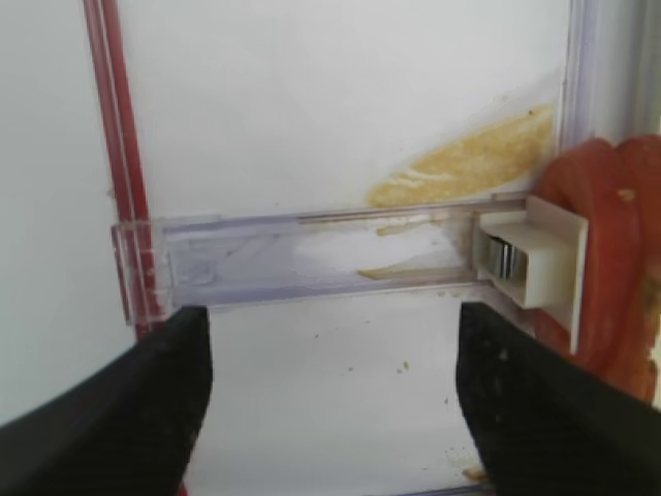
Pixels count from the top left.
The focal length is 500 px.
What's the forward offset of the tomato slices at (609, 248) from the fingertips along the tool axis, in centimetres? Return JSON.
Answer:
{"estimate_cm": 3.5}
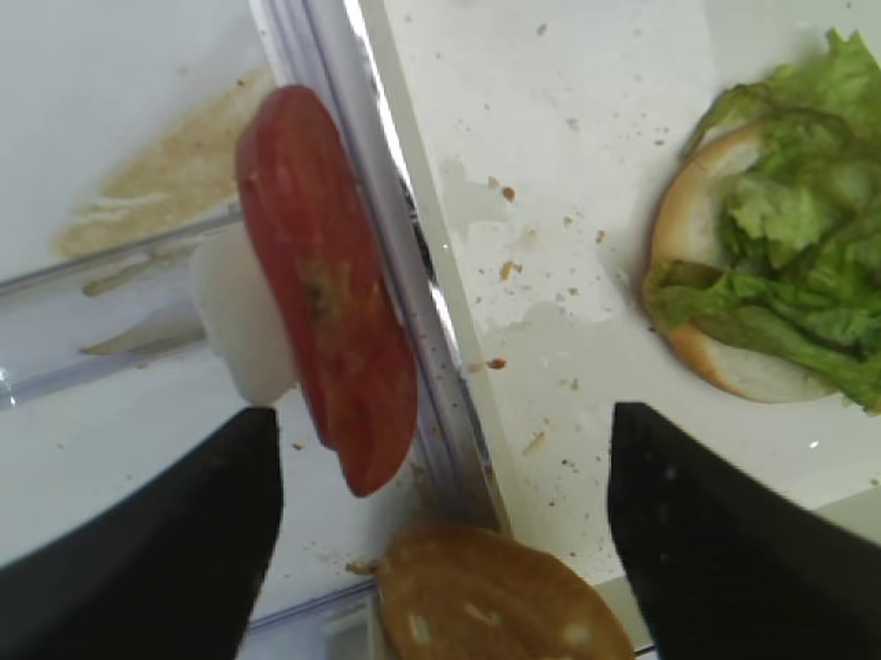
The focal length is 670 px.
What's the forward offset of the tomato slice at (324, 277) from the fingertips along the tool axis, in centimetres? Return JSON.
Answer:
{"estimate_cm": 2.7}
